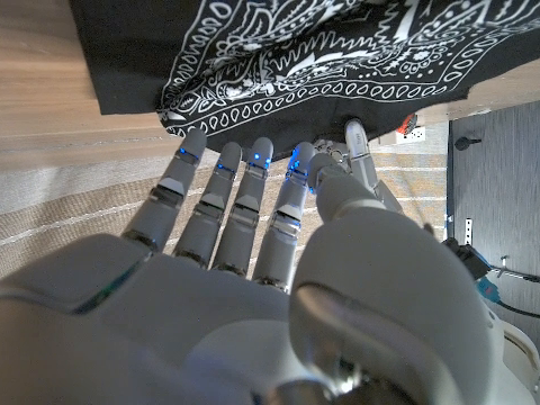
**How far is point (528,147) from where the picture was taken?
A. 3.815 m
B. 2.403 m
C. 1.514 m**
C

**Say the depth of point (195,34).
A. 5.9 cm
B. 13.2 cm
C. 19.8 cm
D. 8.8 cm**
B

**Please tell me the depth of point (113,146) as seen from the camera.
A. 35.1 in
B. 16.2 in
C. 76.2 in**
B

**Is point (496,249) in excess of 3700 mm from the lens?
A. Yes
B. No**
B

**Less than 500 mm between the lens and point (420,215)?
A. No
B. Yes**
A

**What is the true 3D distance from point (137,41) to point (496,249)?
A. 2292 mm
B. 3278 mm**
A

